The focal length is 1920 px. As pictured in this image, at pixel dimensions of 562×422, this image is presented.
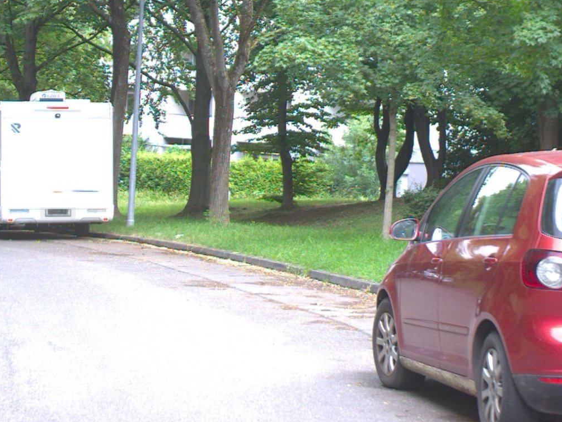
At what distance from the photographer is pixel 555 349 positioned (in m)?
9.67

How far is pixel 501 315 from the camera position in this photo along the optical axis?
33.7 ft

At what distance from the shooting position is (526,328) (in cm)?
992

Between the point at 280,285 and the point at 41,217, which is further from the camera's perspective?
the point at 41,217

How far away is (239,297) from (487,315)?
11.1m

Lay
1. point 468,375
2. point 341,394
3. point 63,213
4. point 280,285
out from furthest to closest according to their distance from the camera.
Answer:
point 63,213
point 280,285
point 341,394
point 468,375

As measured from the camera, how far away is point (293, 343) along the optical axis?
15919mm

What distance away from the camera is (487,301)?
10.4m

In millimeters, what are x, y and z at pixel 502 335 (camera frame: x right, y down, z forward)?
(1208, 674, 10510)

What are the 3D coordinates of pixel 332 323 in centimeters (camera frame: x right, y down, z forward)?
(49, 104, 1799)

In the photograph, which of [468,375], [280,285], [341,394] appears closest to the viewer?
[468,375]

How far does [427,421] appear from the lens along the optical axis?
11086 millimetres

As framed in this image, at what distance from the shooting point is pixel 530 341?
32.2ft

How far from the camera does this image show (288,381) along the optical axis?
1294cm

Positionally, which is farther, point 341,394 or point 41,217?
point 41,217

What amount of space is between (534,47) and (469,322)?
11.7 metres

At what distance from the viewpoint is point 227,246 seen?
31.6 m

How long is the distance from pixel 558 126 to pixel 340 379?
1237 inches

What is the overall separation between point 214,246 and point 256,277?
7314mm

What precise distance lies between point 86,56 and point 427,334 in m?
52.7

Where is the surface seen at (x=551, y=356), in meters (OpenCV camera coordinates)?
(1.36, 0.72, 9.64)

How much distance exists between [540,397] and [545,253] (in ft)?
2.40
